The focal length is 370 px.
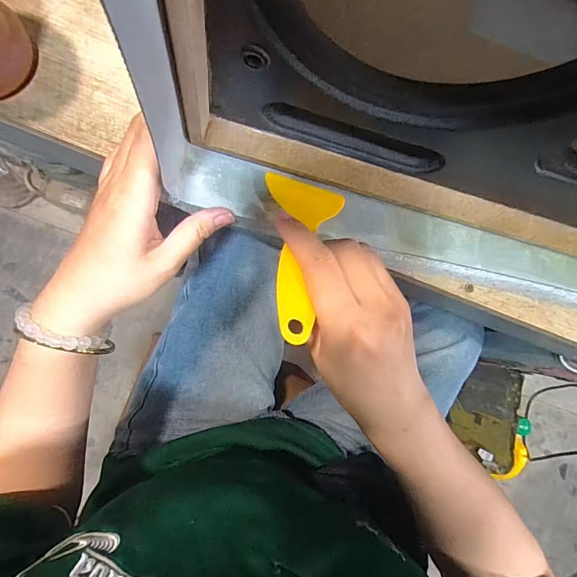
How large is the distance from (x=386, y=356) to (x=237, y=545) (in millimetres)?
139

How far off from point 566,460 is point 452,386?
1084mm

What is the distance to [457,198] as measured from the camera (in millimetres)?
263

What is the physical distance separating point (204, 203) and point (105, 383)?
96.4 cm

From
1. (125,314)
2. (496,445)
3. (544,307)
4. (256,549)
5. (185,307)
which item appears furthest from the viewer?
(125,314)

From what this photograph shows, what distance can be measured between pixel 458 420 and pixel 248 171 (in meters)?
1.03

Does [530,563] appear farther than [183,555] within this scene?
Yes

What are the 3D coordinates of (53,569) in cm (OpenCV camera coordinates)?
(-10.2, 12.2, 16.0)

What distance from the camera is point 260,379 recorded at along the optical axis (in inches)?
18.10

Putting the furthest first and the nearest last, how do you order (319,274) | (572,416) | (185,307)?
1. (572,416)
2. (185,307)
3. (319,274)

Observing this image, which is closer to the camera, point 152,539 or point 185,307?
point 152,539

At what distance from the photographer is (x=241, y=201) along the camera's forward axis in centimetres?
24.9

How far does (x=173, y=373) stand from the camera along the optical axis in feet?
1.43

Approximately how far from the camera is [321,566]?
22.0cm

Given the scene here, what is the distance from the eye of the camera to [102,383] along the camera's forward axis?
1.03m

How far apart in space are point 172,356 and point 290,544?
263 mm

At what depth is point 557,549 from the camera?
1250mm

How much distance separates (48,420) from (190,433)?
19.7 centimetres

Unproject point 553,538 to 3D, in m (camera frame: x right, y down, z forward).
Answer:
(0.895, 0.844, 1.246)

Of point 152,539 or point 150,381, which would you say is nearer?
point 152,539

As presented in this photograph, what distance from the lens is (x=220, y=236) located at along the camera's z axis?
42.1 cm

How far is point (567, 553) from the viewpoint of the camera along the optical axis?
1.25m

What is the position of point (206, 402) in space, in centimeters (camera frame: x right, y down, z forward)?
(-9.4, 13.1, 42.6)
